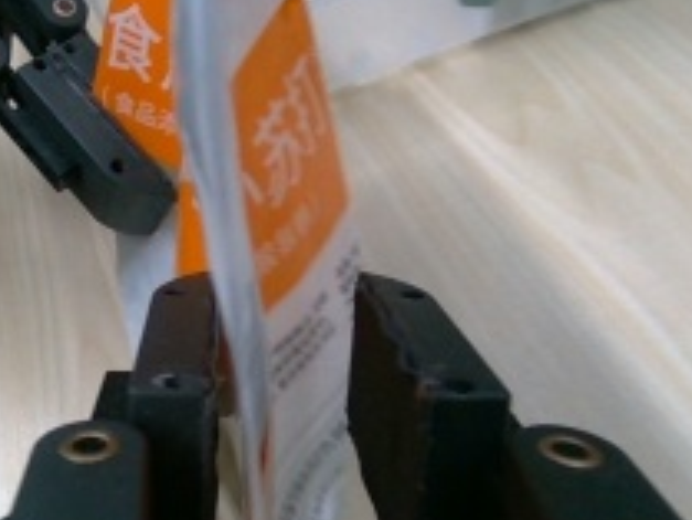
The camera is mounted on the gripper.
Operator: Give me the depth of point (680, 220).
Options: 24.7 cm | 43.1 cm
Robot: 24.7 cm
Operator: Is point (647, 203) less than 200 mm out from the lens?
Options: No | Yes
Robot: No
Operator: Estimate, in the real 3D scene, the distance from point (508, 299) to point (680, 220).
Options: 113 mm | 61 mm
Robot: 61 mm
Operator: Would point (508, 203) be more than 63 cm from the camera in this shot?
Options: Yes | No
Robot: No
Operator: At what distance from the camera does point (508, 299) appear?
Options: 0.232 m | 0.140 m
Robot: 0.232 m
